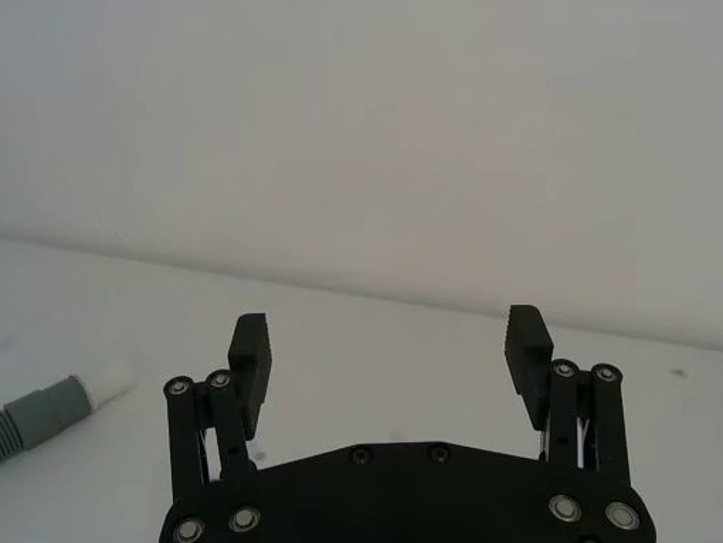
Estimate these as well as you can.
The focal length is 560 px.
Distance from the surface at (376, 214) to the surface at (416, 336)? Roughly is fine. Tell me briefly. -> approx 10cm
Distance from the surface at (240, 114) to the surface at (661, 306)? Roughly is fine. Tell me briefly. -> approx 34cm
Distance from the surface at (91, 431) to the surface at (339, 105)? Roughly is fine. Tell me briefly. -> approx 26cm
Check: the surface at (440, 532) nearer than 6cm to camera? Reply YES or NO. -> NO
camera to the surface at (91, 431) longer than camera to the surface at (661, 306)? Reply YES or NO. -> NO
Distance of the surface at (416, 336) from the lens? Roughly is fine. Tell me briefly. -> Estimated at 39cm.
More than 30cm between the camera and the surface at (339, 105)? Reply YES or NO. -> YES
